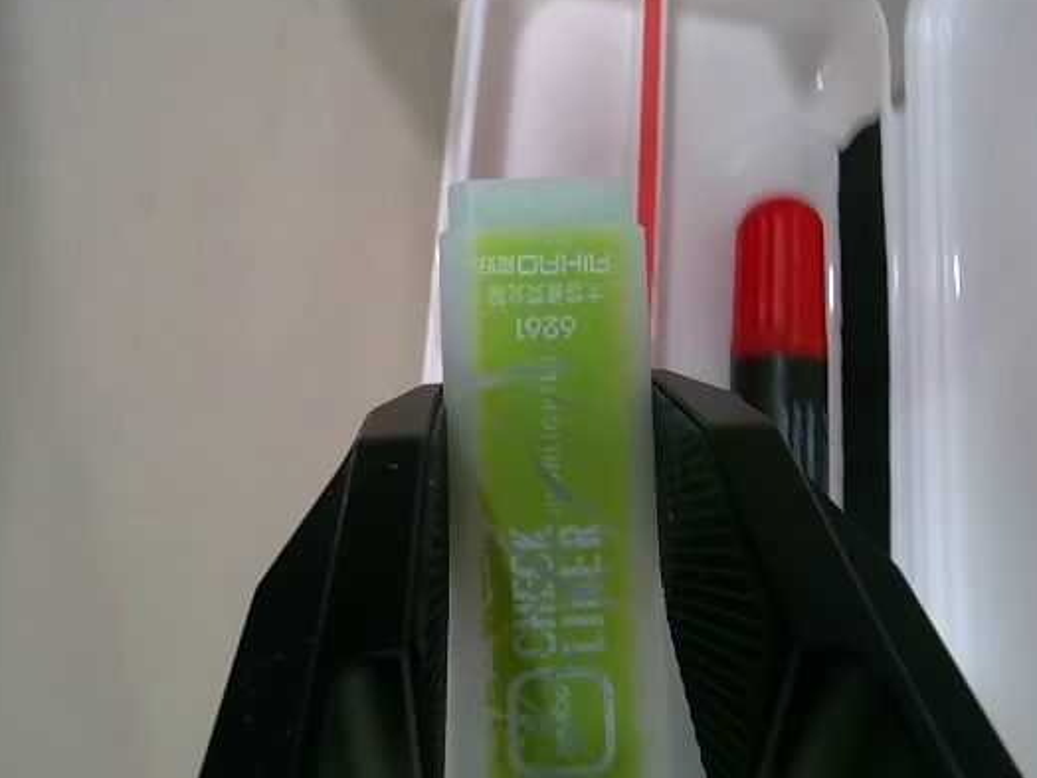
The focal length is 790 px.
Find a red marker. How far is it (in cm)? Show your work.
Pixel: (780, 256)
Edges: (733, 346), (826, 346)
Span in the image = 826 - 733 = 93 px
Real span ≈ 1.8 cm
Depth = focal length · real span / span in the image = 790 · 1.8 / 93 = 15.3 cm
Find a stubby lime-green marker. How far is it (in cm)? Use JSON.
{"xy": [557, 600], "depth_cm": 8.4}
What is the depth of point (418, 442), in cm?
8.0
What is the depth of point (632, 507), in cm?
8.7
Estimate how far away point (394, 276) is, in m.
0.165
